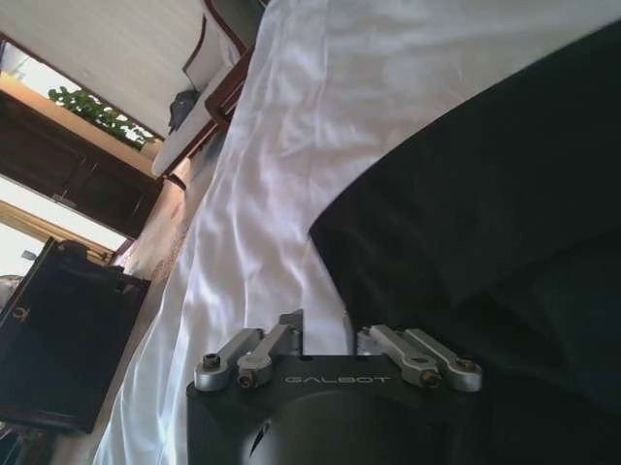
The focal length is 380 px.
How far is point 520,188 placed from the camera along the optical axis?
214mm

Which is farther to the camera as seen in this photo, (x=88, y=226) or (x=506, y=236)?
(x=88, y=226)

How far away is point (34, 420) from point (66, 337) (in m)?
0.534

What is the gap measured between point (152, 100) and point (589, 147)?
435.8 centimetres

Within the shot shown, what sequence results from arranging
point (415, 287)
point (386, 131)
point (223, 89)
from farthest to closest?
point (223, 89)
point (386, 131)
point (415, 287)

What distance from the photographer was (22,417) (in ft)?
7.454

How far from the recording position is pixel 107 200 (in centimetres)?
446.1

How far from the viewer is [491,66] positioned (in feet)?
1.031

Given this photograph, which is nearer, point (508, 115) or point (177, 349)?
point (508, 115)

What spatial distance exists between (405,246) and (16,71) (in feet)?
17.168

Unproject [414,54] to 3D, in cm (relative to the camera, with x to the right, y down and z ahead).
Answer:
(11.6, -19.4, 40.3)

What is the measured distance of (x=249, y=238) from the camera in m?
0.490

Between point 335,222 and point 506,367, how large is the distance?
0.573 ft

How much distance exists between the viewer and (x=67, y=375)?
99.19 inches

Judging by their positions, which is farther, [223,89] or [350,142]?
[223,89]

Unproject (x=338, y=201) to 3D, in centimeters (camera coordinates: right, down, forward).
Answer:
(2.7, -3.0, 32.7)

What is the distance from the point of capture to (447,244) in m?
0.231

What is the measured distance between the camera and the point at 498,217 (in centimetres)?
21.4

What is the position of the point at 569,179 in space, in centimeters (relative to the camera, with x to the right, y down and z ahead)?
(13.7, -2.9, 19.6)

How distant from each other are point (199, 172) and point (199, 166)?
173mm

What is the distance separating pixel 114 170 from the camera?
4670 mm

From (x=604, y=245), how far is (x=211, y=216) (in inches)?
21.73

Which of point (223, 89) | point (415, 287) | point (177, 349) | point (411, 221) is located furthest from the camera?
point (223, 89)
